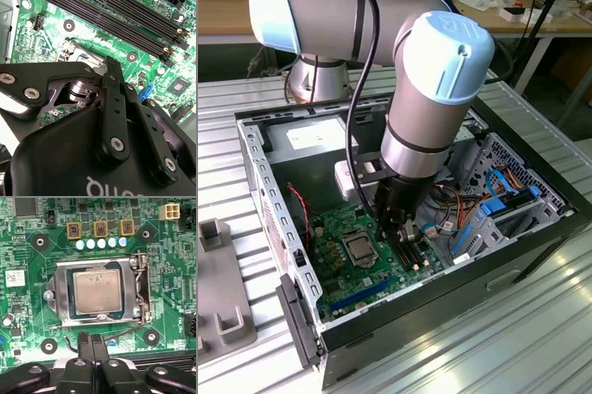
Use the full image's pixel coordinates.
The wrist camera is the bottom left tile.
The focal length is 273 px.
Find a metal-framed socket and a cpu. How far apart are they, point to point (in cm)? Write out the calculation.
Metal-framed socket: pixel (59, 295), depth ≈ 19.1 cm
Cpu: pixel (96, 291), depth ≈ 18.8 cm
Offset in the image plane ≈ 2.6 cm
Depth offset = 19.1 - 18.8 = 0.3 cm
Distance = √(offset in the image plane² + depth offset²) = √(2.6² + 0.3²) = 2.6 cm
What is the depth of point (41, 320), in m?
0.194
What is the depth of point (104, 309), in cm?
19.0
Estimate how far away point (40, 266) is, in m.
0.192
